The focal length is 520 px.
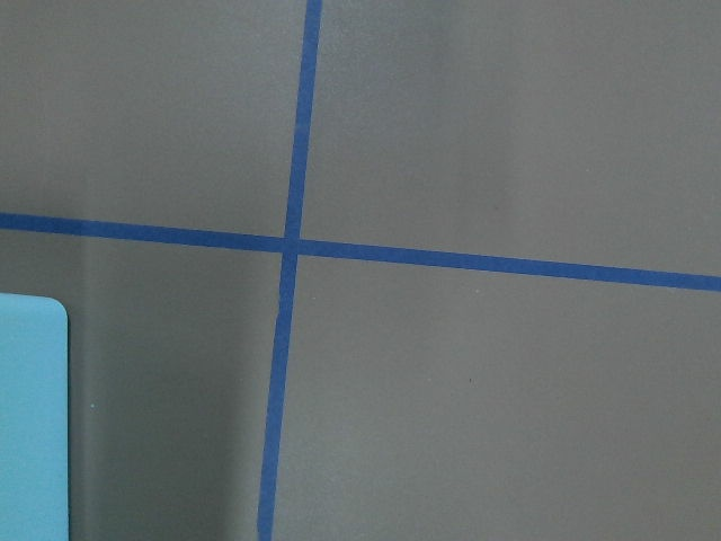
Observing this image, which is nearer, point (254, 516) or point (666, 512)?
point (254, 516)

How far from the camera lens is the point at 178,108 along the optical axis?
33.9 centimetres

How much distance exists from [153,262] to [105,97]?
0.11m

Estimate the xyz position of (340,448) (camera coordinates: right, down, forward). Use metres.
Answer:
(-0.013, 0.118, 0.343)

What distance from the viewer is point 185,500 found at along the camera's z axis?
0.33 meters

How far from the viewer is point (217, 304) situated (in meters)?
0.34

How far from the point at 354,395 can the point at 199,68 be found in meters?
0.24

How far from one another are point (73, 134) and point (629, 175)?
0.37 metres

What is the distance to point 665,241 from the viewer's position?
36.4 cm

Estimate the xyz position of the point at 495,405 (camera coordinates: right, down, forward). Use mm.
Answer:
(91, 93, 352)

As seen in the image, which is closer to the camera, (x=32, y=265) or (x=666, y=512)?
(x=32, y=265)

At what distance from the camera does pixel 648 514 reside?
1.178 ft

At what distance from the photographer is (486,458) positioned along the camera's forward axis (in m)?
0.35

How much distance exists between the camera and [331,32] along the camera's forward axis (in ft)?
1.14

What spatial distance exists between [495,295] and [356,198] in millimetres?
115

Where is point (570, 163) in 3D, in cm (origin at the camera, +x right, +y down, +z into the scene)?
(14.5, -7.2, 35.9)

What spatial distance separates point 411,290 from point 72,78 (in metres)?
0.26

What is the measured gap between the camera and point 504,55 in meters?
0.36

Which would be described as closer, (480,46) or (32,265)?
(32,265)

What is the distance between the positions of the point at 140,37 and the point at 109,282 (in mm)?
160

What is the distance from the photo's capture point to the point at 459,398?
350 millimetres
